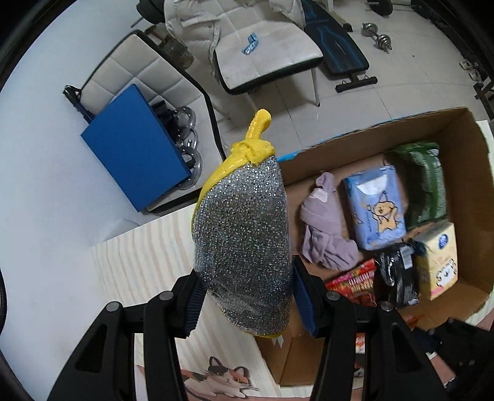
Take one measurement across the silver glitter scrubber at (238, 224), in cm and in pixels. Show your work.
Actual span ≈ 4.6 cm
Opposite edges: (191, 228), (287, 221)
Apparent span = √((287 − 191)² + (228 − 221)²) = 96 px
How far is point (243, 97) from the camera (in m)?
1.003
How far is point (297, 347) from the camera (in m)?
0.214
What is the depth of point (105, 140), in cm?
50.6
